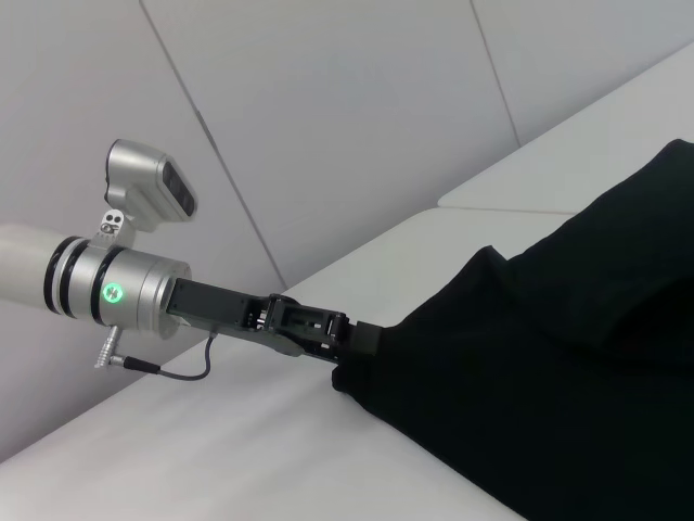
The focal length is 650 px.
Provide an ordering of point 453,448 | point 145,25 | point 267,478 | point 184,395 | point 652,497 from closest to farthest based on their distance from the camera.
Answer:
point 652,497
point 453,448
point 267,478
point 184,395
point 145,25

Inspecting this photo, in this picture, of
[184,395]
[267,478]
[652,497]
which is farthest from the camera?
[184,395]

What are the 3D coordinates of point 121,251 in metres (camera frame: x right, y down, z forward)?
(-0.162, -0.008, 0.464)

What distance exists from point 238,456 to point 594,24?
31.92 inches

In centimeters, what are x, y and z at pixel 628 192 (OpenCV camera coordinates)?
(25.3, -6.4, 60.9)

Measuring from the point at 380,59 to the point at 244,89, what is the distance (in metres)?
0.18

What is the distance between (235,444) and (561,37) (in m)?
0.75

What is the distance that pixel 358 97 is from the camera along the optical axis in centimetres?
84.6

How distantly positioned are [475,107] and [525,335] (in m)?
0.53

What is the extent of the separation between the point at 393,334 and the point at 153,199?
0.21 meters

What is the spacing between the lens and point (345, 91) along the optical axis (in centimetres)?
83.8

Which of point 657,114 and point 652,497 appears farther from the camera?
point 657,114

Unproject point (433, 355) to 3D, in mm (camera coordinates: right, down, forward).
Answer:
(58, 68, 478)

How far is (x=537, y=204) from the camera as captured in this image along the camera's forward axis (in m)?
0.69

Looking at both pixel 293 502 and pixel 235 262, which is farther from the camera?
pixel 235 262

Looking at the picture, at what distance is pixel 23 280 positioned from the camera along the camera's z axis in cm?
44.0

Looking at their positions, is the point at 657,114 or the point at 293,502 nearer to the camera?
the point at 293,502

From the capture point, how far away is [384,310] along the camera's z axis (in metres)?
0.60

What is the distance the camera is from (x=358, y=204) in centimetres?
87.4

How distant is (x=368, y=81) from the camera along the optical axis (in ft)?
2.78

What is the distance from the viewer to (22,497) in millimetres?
573

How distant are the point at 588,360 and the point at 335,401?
0.18 metres

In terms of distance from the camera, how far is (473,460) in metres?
0.36
